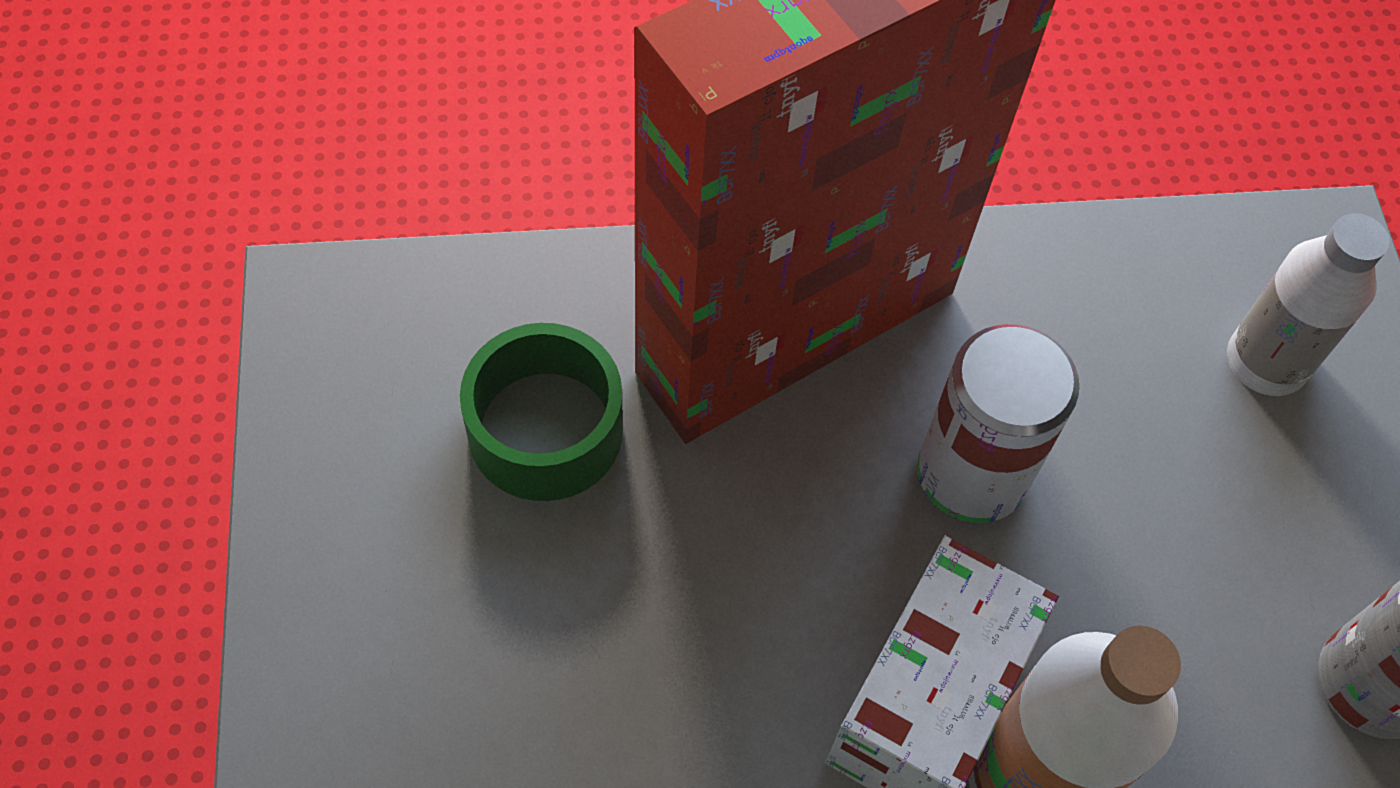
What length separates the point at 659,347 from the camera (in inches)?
33.33

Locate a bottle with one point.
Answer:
(1087, 715)

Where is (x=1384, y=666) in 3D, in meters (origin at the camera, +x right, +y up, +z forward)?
(0.347, -0.138, 0.773)

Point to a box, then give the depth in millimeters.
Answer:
[807,180], 720 millimeters

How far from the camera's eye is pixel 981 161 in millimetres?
817

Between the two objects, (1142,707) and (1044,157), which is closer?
(1142,707)

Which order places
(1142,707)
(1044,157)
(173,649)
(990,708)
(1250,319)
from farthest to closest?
(1044,157) > (173,649) > (1250,319) > (990,708) > (1142,707)

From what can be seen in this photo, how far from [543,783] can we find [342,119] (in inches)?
45.93

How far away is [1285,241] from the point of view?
98.1cm

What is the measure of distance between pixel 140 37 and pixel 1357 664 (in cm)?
156.0

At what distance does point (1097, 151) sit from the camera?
1806mm

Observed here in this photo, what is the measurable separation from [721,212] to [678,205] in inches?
0.88

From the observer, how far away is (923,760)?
74.1 centimetres

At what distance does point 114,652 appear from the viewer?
1480mm

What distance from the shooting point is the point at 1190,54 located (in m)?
1.881

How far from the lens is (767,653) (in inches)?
33.09

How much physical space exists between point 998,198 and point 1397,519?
929 mm

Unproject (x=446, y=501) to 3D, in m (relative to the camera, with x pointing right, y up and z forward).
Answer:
(-0.146, -0.062, 0.876)

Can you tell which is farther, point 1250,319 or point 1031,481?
point 1250,319
